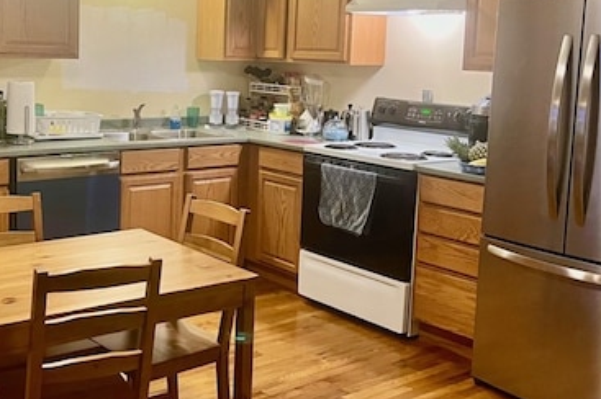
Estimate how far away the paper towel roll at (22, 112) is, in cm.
432.8
